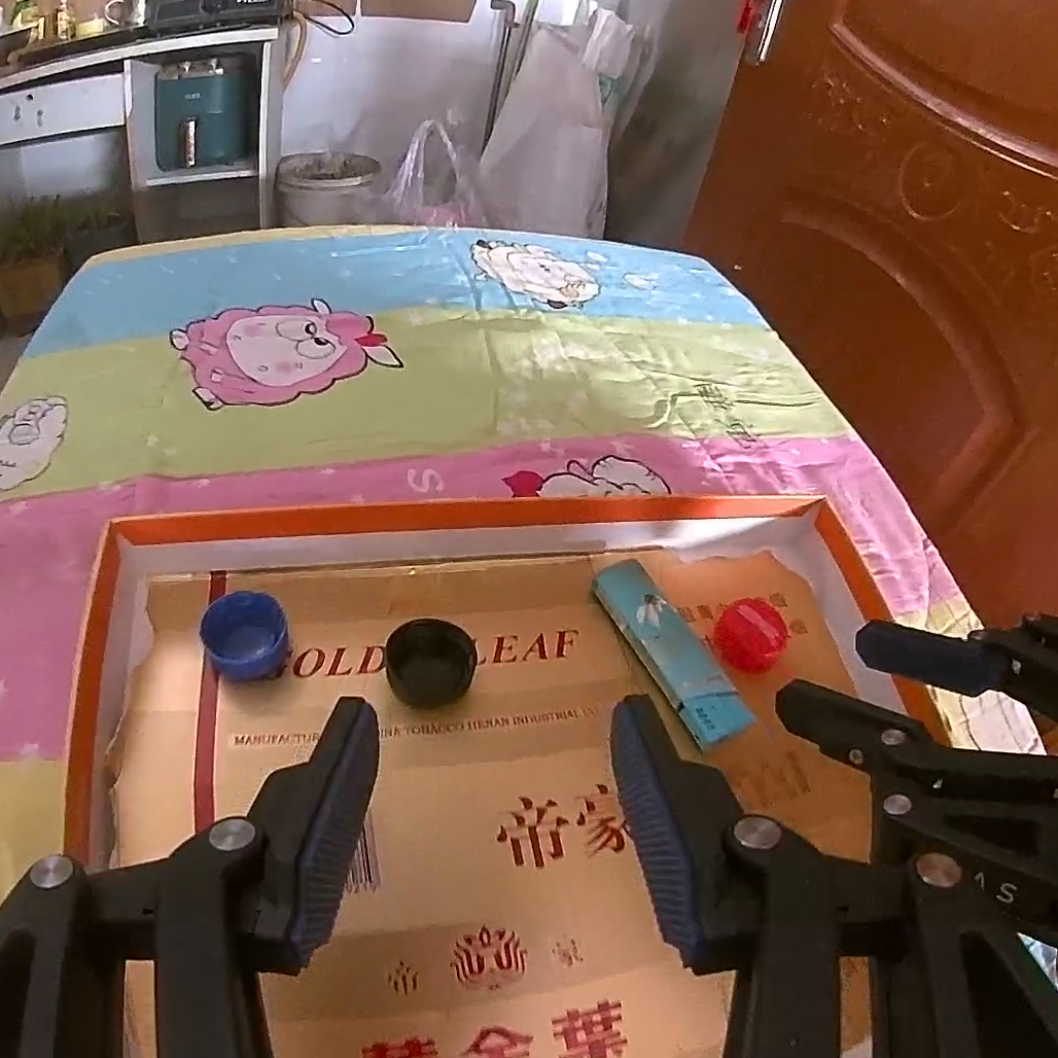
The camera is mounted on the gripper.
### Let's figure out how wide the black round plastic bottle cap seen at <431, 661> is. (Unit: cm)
Maybe 3.1 cm.

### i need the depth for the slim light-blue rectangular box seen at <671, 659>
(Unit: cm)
It's roughly 22.0 cm from the lens.

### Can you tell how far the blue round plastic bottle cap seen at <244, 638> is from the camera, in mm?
It's roughly 201 mm from the lens.

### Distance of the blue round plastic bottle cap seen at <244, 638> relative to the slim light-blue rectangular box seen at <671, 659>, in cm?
Around 15.0 cm, point to point.

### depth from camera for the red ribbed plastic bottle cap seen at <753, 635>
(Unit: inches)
It's 9.2 in away.

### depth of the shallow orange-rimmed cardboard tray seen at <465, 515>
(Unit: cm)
The shallow orange-rimmed cardboard tray seen at <465, 515> sits about 23.1 cm away.

